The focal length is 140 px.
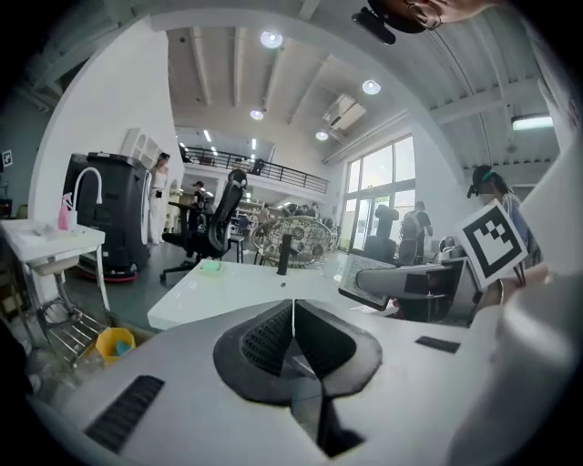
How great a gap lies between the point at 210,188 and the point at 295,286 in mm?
6299

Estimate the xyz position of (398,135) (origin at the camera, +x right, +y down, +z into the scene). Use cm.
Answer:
(346.6, -318.0, 324.5)

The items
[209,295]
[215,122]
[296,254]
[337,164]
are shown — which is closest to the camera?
[209,295]

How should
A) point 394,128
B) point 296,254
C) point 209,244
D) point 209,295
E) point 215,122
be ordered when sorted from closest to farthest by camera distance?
1. point 209,295
2. point 296,254
3. point 209,244
4. point 394,128
5. point 215,122

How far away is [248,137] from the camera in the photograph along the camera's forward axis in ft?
16.432

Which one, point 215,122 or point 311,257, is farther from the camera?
point 215,122

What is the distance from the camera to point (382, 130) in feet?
11.570

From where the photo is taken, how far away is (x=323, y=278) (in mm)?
633

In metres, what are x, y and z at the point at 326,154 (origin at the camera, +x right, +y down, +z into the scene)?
(1.688, -3.831, 6.086)

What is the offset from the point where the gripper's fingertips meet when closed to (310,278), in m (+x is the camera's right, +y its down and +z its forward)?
(0.075, 0.155, 0.498)

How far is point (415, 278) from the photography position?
103mm

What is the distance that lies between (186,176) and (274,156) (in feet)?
12.844

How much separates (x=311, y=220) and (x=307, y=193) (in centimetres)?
580.9

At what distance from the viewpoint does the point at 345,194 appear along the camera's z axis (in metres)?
5.700

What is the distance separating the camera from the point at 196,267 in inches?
17.32

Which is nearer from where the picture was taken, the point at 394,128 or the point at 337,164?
the point at 394,128

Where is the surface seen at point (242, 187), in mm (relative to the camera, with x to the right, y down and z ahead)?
(-474, -431, 1252)

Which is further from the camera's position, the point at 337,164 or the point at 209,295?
the point at 337,164

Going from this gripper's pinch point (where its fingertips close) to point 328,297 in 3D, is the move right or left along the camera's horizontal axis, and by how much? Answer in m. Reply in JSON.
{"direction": "right", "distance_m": 0.116}

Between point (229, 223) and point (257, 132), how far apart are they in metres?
5.699

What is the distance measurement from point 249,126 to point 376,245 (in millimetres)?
6776

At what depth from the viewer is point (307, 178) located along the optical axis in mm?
6234

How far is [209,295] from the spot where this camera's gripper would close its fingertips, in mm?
321

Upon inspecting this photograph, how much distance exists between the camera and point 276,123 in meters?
5.047

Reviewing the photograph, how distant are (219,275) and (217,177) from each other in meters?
5.961

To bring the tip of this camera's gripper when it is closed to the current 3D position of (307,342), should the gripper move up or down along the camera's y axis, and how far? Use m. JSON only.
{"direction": "down", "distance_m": 0.026}

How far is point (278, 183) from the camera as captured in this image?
227.41 inches
